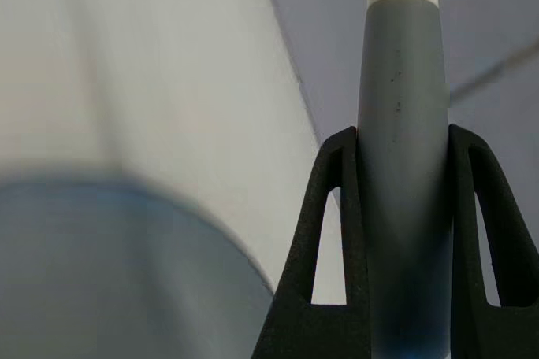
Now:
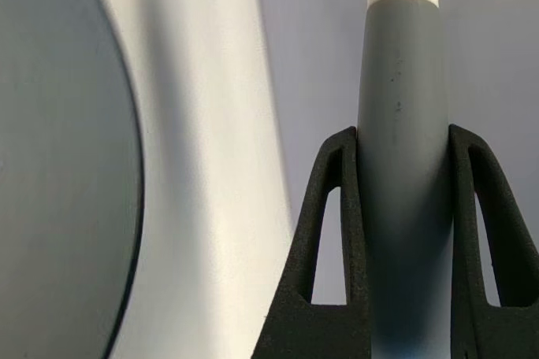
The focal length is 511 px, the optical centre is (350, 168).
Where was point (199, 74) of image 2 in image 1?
[320, 288]
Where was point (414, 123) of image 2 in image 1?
moved
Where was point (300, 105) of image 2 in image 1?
hidden
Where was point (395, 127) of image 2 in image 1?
moved
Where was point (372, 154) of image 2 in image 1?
on the gripper
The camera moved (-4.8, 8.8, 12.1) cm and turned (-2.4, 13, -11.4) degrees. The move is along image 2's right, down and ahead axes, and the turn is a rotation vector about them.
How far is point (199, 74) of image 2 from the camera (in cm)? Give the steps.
Match in image 1: (320, 288)
Lens distortion: small
Corrected for the turn = (320, 288) rotated by (2.4, -13, 11.4) degrees = (179, 250)
Disparity in y = 250 - 74 = 176 px
Pixels from centre = 250 - 168 = 82 px
Depth = (focal length · move down - pixels from centre · move ahead) / disparity = (511 · 8.8 - 82 · 12.1) / 176 = (4496.8 - 992.2) / 176 = 3504.6 / 176 = 19.9 cm
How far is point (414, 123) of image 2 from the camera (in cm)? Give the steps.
Match in image 1: it moved, so can't triangulate
Estimated depth ≈ 12.2 cm
